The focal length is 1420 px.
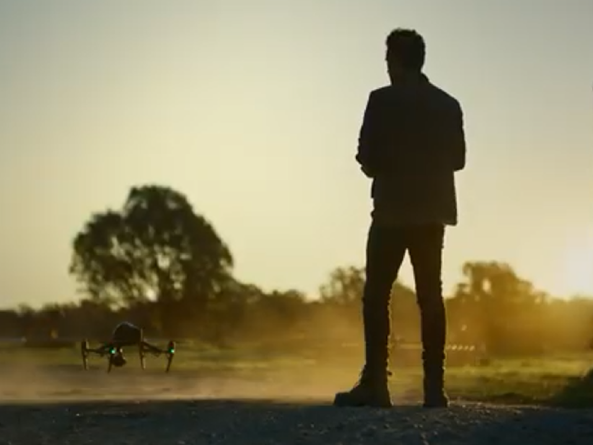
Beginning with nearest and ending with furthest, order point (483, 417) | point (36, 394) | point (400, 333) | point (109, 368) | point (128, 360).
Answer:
point (483, 417), point (36, 394), point (109, 368), point (128, 360), point (400, 333)

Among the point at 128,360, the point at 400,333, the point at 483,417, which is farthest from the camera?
the point at 400,333

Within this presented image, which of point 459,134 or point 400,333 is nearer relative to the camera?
point 459,134

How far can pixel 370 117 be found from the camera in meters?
9.04

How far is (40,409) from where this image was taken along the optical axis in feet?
29.6

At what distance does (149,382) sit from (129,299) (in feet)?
186

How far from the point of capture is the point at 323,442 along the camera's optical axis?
6564mm

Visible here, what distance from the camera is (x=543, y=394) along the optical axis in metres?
24.5

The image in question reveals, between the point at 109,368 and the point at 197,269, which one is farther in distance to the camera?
the point at 197,269

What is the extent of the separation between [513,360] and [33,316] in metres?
27.2

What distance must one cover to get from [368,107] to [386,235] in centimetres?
83

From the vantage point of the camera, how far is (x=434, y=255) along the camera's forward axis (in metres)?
9.13

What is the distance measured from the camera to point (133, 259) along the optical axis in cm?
7899

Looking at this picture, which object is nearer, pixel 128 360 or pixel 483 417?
pixel 483 417

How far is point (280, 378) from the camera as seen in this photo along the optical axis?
996 inches

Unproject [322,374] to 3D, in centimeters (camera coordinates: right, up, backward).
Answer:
(51, -304, -2834)

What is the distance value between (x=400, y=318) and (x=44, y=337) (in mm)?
18834

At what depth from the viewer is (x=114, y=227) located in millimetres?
79280

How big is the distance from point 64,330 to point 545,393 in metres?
50.6

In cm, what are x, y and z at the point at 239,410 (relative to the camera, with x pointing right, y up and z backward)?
(-33, -108, -819)

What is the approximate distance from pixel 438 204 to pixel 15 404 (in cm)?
354

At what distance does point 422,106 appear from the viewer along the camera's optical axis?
29.7ft

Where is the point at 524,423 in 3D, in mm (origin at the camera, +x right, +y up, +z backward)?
(1119, -986, -7005)
